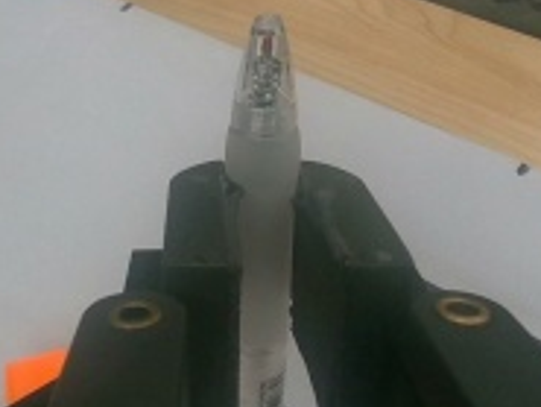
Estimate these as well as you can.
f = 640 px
In this image, the depth of pixel column 21, row 19 is roughly 31.3 centimeters.
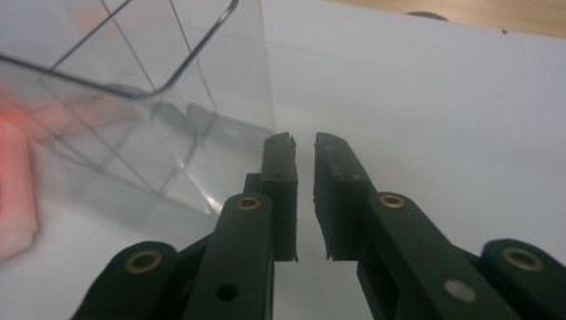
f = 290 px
In this image, the depth of pixel column 281, row 116 is roughly 17.6 centimeters.
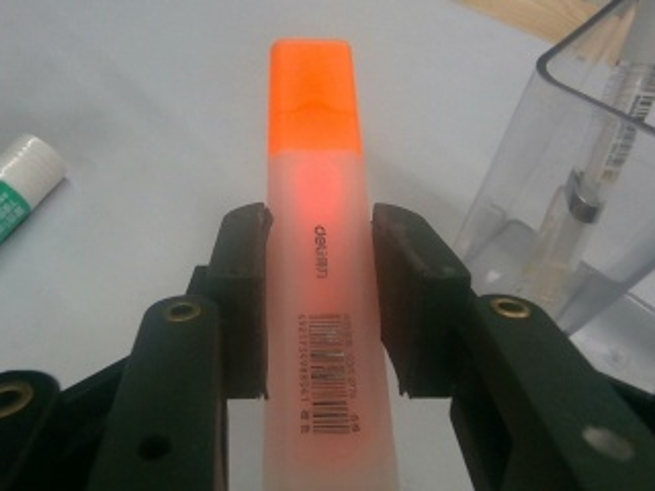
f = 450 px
In this image, the depth of pixel column 297, row 95 is roughly 10.1 centimeters.
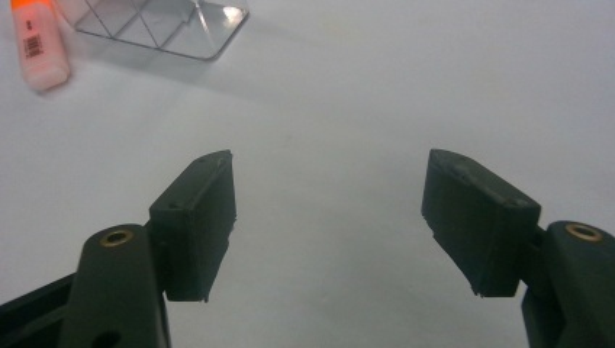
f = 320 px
In this image, the depth of pixel column 240, row 292 is roughly 13.6 centimeters.
